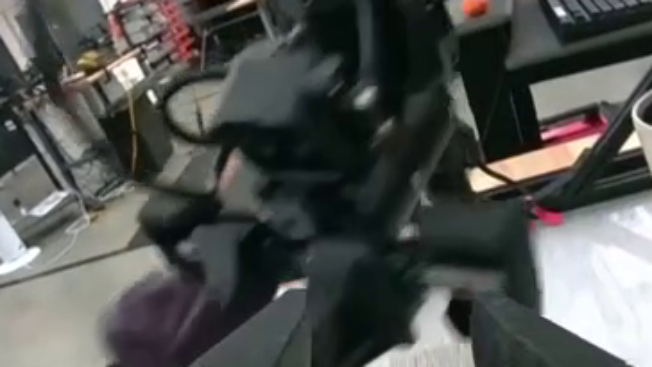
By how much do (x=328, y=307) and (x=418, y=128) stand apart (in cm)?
10.4

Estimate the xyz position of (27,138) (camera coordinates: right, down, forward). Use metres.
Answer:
(-2.126, -0.316, 4.191)

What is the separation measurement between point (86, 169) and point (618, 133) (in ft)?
14.15

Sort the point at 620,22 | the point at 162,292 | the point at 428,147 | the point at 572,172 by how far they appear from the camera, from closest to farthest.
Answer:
the point at 162,292, the point at 428,147, the point at 572,172, the point at 620,22

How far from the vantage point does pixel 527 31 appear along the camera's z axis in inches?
43.62

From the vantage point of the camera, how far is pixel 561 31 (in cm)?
98.7

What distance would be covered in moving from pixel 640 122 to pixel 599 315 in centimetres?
16.8

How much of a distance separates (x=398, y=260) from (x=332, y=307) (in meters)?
0.03

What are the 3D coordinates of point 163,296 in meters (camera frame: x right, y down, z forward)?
(-0.065, 0.046, 0.234)

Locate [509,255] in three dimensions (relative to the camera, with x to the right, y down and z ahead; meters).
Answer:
(0.061, 0.024, 0.190)

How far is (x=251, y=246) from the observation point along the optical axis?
247 mm

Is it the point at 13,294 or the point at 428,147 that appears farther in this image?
the point at 13,294

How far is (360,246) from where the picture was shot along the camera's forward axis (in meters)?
0.22

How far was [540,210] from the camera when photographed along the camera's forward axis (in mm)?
651

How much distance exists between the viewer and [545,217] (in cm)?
64.4

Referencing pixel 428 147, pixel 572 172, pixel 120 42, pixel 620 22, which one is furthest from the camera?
pixel 120 42

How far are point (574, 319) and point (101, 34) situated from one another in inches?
201.76

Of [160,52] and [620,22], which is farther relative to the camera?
[160,52]

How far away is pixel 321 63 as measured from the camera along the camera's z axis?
0.22 meters

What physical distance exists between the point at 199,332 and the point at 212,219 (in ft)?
0.18

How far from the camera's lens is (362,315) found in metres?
0.22

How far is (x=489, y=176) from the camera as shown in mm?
738

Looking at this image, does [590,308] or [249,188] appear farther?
[590,308]
